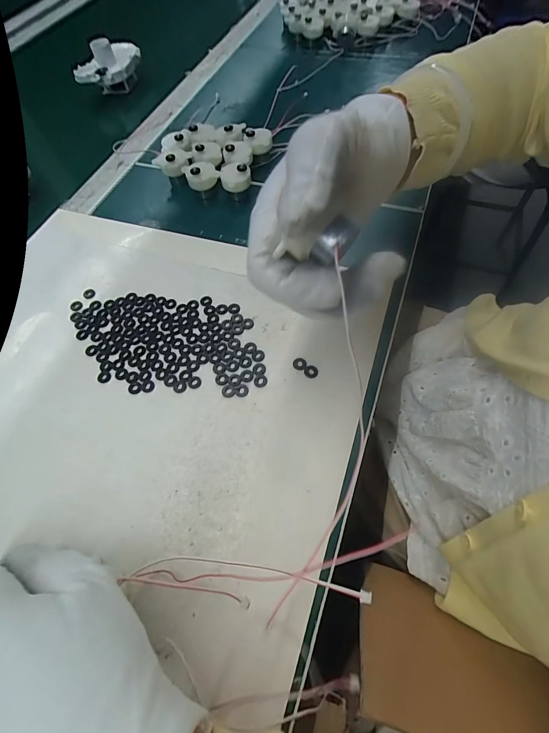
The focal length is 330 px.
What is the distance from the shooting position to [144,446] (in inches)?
9.53

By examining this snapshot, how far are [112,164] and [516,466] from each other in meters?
0.511

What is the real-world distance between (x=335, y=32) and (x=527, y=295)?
96.0cm

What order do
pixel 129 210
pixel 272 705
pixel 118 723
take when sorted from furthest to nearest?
1. pixel 129 210
2. pixel 272 705
3. pixel 118 723

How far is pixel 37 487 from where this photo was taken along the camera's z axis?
0.228 meters

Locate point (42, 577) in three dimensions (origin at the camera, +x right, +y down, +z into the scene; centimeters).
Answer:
(-11.5, 10.4, 16.1)

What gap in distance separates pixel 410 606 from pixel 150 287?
0.369 m

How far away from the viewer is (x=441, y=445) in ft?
1.026

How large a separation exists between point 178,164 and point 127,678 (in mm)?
411

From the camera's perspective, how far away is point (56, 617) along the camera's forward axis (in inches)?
5.31

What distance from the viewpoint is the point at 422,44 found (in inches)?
18.64

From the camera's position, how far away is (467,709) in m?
0.219

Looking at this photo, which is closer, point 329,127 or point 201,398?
point 329,127

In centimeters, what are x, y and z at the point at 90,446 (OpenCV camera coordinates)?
(-13.8, 6.0, 24.4)

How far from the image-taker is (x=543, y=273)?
1.002 meters

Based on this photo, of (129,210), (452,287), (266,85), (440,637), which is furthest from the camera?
(452,287)

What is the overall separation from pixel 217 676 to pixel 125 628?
0.236 ft

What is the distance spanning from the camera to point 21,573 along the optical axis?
165 millimetres

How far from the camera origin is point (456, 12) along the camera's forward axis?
486 millimetres

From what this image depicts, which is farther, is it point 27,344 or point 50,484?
point 27,344

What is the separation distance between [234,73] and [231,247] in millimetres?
336

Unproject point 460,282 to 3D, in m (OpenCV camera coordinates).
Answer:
(0.605, -0.274, 1.062)

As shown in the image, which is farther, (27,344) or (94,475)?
(27,344)
